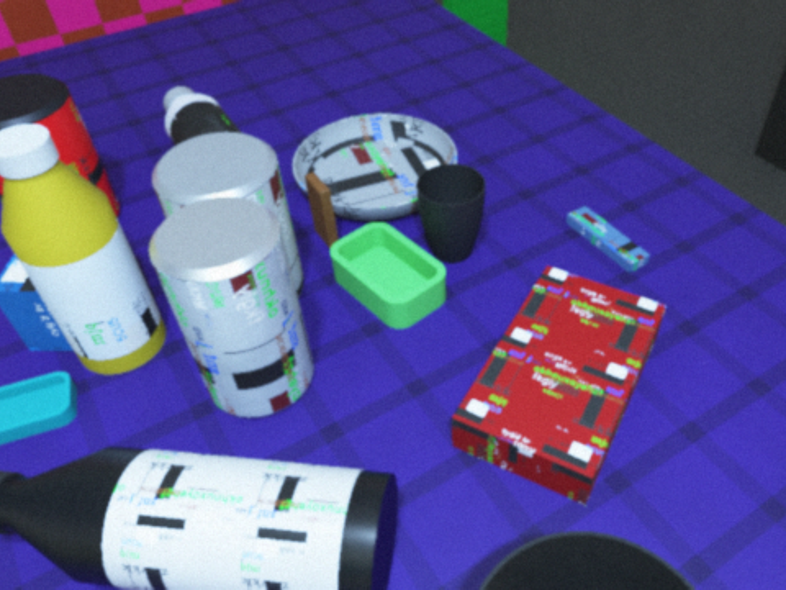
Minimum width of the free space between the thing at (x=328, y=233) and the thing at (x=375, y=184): 0.5 cm
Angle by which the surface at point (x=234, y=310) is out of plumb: 0°
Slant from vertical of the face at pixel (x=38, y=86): 90°
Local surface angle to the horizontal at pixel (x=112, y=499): 13°
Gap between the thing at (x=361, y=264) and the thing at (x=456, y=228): 1.2 cm
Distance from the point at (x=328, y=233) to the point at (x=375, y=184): 8.5 cm
